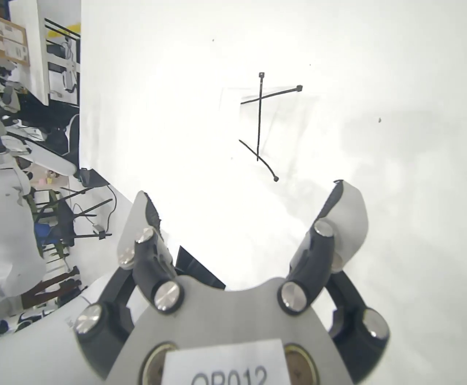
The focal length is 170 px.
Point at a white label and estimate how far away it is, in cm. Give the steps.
Location: (258, 362)
Endpoints: (165, 362), (285, 362)
Size in pixels = 285 - 165 = 120 px
Physical size ≈ 3.5 cm
Depth = focal length × physical size / size in pixels = 170 × 3.5 / 120 = 5.0 cm
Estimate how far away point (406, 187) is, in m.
0.152
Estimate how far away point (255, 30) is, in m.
0.209
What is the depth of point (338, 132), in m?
0.175
